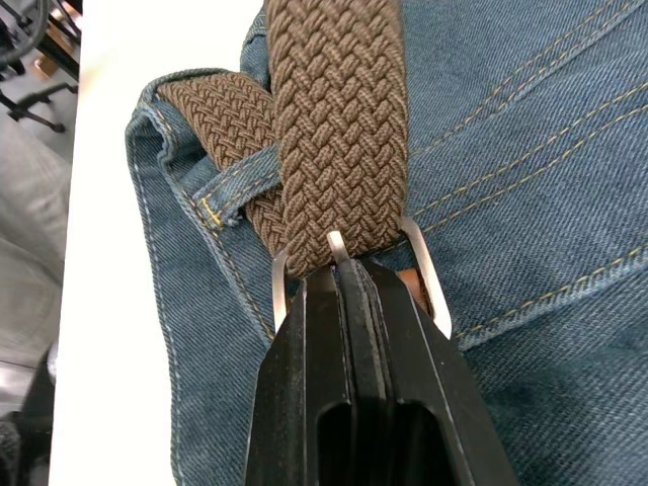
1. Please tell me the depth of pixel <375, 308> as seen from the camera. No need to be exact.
7 centimetres.
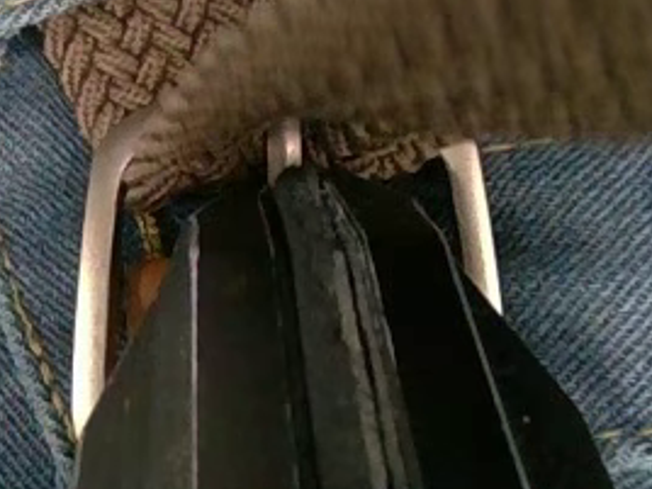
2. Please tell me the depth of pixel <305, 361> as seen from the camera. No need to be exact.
6 centimetres.
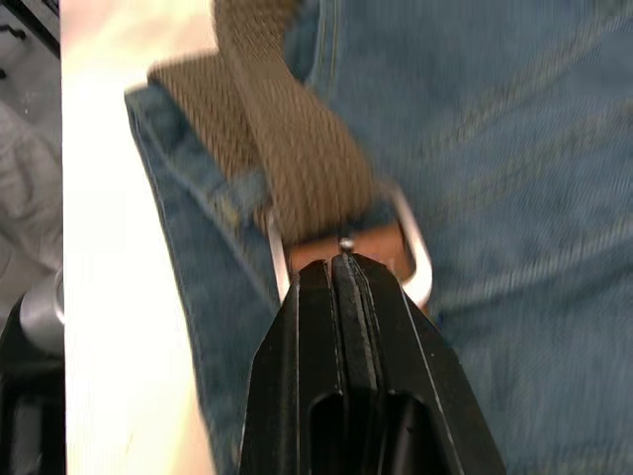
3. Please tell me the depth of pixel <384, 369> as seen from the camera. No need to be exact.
6 centimetres.
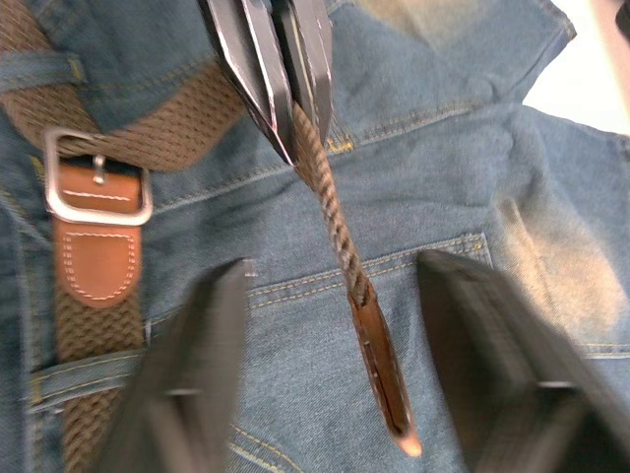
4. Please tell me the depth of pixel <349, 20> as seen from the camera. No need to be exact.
27 centimetres.
